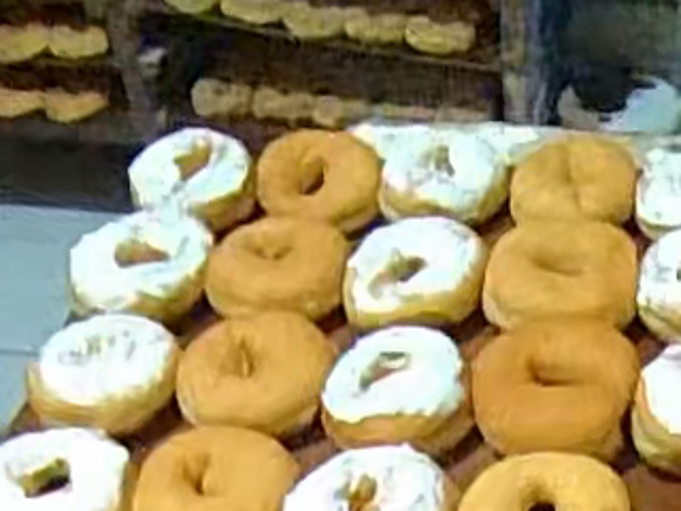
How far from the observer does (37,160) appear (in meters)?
2.53

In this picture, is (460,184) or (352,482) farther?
(460,184)

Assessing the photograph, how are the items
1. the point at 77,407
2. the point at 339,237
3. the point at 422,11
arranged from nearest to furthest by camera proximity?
the point at 77,407, the point at 339,237, the point at 422,11

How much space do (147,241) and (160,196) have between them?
0.07 m

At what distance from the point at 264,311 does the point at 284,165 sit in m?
0.16

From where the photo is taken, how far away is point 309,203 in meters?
0.93

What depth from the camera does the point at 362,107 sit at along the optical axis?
7.122 feet

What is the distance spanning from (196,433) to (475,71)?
1438mm

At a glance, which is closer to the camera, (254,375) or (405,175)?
(254,375)

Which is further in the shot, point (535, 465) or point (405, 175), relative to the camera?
point (405, 175)

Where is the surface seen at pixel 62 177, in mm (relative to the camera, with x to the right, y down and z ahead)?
(-541, -150, 2558)

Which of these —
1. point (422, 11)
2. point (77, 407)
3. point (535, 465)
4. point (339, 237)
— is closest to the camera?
point (535, 465)

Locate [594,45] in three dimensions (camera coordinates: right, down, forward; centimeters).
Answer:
(44.6, -36.7, 221.9)

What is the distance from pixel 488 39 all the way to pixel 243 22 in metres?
0.40

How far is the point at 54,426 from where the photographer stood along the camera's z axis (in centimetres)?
77.0

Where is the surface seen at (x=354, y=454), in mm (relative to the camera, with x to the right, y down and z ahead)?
(8, 113, 713)

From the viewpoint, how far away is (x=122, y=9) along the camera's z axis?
2156mm

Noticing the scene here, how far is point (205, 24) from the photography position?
6.943ft

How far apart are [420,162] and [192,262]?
7.20 inches

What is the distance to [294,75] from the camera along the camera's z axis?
7.044 feet

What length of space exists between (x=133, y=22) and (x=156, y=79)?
131mm

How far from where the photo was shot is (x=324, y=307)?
0.84m

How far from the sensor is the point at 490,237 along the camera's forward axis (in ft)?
2.85
